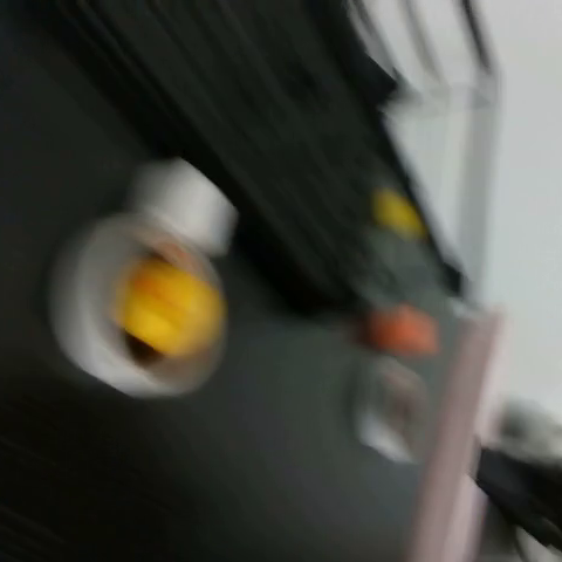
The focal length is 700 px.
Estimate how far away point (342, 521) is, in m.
0.63
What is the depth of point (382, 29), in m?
0.73
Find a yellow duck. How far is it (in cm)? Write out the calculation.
Pixel: (169, 306)
Edge pixels: (147, 344), (193, 274)
Size in the image = √((193 - 147)² + (344 - 274)²) = 84 px
Actual size ≈ 5.0 cm
Distance = focal length × actual size / size in the image = 700 × 5.0 / 84 = 41.7 cm
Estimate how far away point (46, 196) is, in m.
0.36
